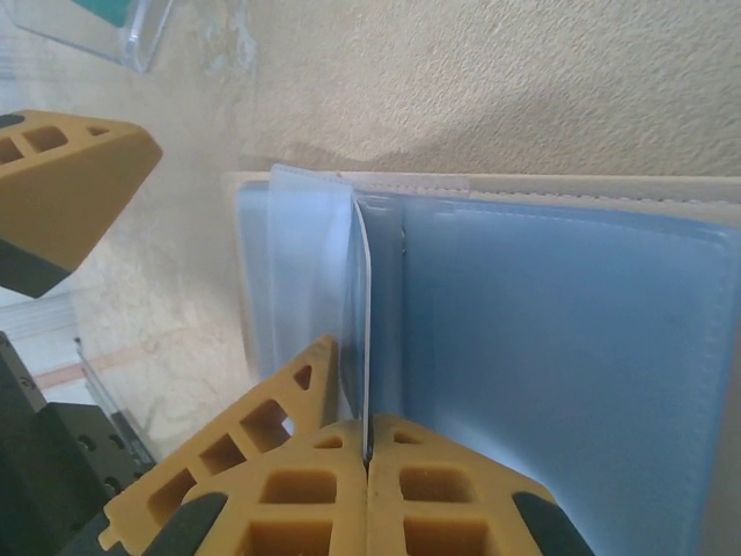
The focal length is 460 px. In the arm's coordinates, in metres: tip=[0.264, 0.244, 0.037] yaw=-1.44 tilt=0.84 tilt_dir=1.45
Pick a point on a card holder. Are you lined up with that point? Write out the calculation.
Card holder: pixel (556, 348)
Spot straight below the gripper: (438, 400)
Offset right in the picture ≈ 0.027 m
Offset up in the picture ≈ 0.024 m
Picture right, in the arm's axes = (cos(yaw), sin(yaw)) = (cos(-1.44), sin(-1.44)) = (0.130, -0.991)
Picture up, in the arm's axes = (-sin(yaw), cos(yaw)) = (0.991, 0.130)
Move = offset right × picture right + offset up × picture up = 0.027 × (0.130, -0.991) + 0.024 × (0.991, 0.130) = (0.027, -0.024) m
Target = tip + move = (0.264, 0.244) + (0.027, -0.024) = (0.291, 0.220) m
Length of the move = √(0.027² + (-0.024)²) = 0.036 m
Lined up (within 0.02 m)? 0.036 ≥ 0.02, so no
